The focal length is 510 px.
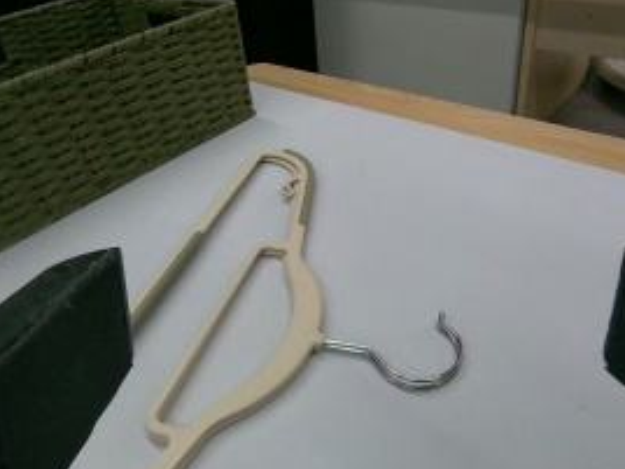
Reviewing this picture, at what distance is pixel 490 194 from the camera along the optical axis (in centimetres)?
39.2

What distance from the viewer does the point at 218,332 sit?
0.316 meters

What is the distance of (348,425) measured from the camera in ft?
0.834

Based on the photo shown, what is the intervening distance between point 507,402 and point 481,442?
27mm

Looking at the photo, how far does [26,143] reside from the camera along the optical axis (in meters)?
0.400

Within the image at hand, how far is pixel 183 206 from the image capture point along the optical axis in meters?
0.433

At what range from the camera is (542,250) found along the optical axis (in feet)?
1.103

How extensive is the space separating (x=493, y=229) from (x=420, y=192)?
0.231ft

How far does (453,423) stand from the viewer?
0.248 meters

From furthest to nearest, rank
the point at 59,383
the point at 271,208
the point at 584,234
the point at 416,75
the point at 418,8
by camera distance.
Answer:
1. the point at 416,75
2. the point at 418,8
3. the point at 271,208
4. the point at 584,234
5. the point at 59,383

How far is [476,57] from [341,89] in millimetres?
1030

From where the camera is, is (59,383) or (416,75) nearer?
(59,383)

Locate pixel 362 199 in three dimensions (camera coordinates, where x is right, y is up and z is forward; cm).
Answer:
(4.1, 2.8, 40.9)

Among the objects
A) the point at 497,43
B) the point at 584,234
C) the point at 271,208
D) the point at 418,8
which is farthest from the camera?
the point at 418,8

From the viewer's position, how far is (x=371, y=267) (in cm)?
34.5

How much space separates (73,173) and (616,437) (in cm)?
42.7

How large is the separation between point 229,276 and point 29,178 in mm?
194

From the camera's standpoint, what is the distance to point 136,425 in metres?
0.269

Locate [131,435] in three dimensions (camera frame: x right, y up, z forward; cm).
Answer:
(-9.4, -10.5, 26.5)

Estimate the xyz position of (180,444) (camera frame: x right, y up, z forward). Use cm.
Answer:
(-6.5, -10.3, 24.9)

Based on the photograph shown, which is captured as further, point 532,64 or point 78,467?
point 532,64

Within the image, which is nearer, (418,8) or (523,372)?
(523,372)

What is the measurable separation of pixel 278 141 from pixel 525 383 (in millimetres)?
334
